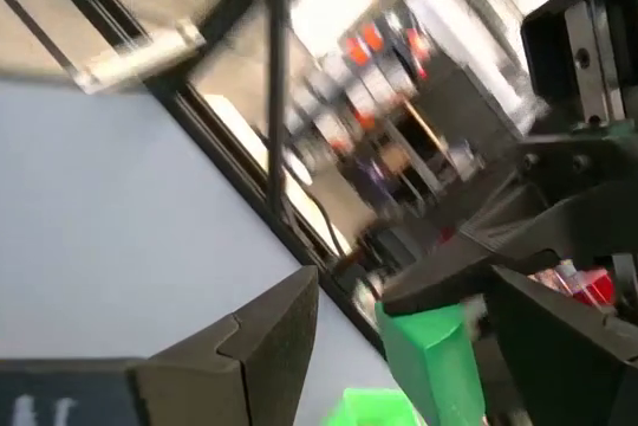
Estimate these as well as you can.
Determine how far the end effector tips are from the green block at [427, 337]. Estimated at 1.7 centimeters.
